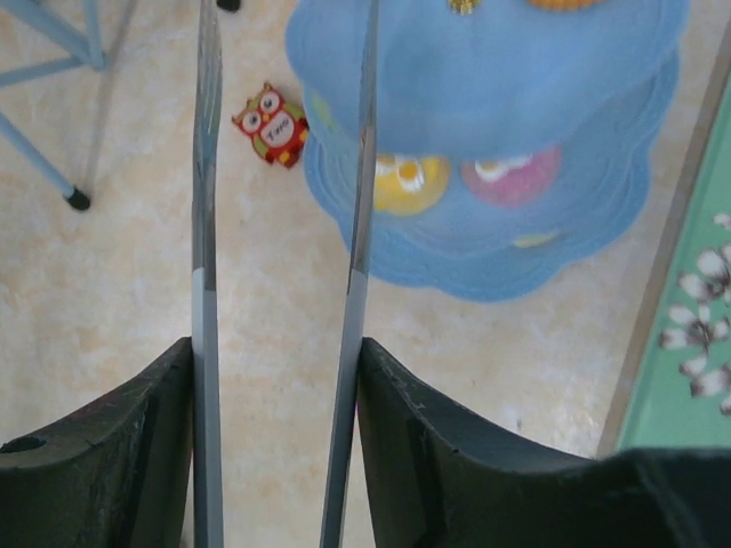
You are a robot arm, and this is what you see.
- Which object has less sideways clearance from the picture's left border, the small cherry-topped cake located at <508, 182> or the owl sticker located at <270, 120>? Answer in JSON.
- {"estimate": "the owl sticker"}
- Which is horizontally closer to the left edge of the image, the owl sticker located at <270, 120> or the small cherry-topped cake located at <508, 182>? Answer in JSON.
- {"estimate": "the owl sticker"}
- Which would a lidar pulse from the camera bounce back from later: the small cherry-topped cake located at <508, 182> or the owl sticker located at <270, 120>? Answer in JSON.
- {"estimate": "the owl sticker"}
